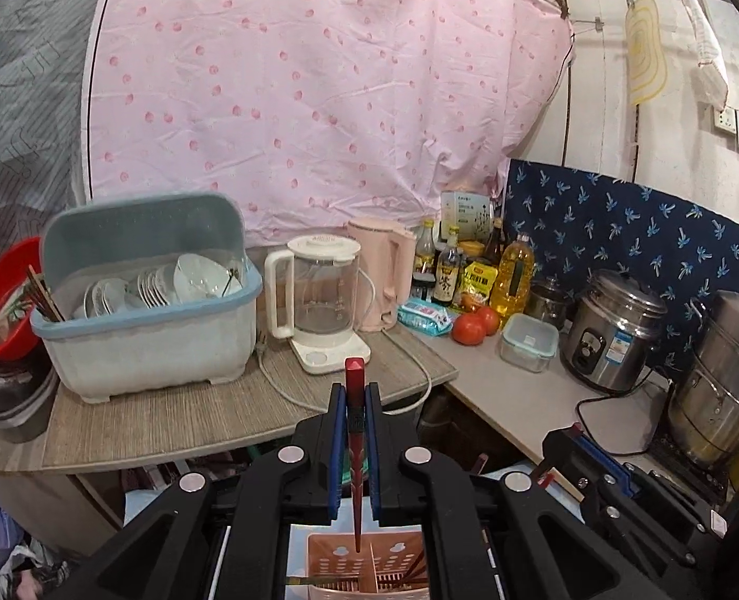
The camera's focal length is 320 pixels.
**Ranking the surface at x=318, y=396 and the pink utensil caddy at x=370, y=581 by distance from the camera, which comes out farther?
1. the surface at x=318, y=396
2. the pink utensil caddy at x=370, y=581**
1. the surface at x=318, y=396

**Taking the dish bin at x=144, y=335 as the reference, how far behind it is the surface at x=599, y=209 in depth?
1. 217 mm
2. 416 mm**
2. 416 mm

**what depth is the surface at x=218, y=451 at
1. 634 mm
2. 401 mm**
2. 401 mm

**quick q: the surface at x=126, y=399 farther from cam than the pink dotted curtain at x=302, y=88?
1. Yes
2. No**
2. No

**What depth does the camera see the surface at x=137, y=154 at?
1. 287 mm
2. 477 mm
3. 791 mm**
2. 477 mm

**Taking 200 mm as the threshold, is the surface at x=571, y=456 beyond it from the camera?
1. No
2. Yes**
1. No

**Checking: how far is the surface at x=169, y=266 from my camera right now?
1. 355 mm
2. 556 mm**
2. 556 mm

